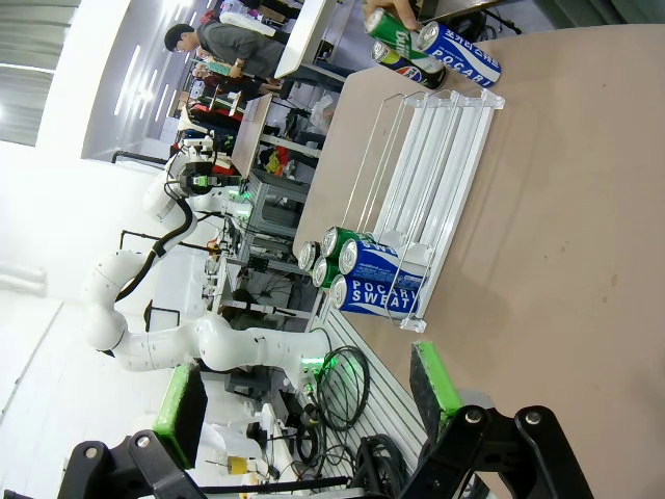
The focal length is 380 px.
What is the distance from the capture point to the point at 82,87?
11.525 feet

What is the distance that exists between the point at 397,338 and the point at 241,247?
234.0 centimetres

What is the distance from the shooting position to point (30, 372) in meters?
2.40

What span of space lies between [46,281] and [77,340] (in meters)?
1.07

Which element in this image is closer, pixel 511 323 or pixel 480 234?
pixel 511 323

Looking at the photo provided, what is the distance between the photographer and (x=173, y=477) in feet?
0.24

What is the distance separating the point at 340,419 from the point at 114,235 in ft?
12.70

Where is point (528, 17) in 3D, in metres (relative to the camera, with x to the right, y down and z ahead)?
(0.996, -1.230, 1.463)

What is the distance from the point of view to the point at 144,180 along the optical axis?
12.917ft

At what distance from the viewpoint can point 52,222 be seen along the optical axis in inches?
138.80

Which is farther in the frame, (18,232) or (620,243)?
(18,232)

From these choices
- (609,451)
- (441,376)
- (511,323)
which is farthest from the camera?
(511,323)

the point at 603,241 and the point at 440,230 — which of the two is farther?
the point at 440,230

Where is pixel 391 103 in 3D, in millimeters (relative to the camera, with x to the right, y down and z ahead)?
(131, -351, 802)

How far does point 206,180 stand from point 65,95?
4238mm

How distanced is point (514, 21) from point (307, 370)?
6.345ft

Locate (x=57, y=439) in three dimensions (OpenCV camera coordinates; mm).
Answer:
(-2001, 1315, 1981)

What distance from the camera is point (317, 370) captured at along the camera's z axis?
1.10 meters

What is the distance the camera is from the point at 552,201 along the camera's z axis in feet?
1.30

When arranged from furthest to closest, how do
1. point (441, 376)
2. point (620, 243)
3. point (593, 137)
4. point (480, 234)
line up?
point (480, 234), point (593, 137), point (620, 243), point (441, 376)

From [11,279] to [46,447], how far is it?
2.50 meters

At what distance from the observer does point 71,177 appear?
11.745ft

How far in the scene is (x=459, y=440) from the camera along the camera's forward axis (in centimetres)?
8.9
